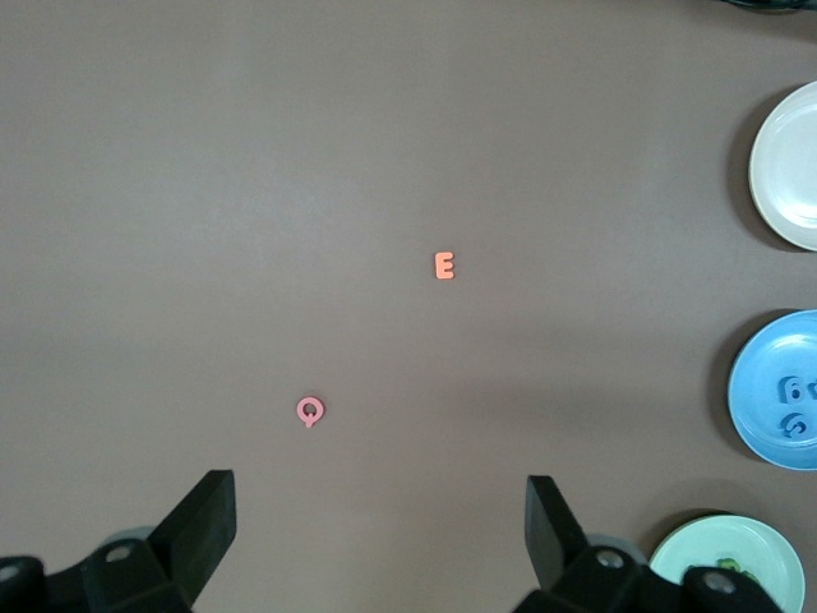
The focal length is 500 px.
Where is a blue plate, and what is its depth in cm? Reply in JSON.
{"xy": [772, 382], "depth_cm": 61.2}
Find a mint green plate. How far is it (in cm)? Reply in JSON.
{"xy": [738, 543], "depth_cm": 63.1}
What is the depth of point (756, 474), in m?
0.63
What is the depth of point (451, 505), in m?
0.64
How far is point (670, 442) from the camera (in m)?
0.63
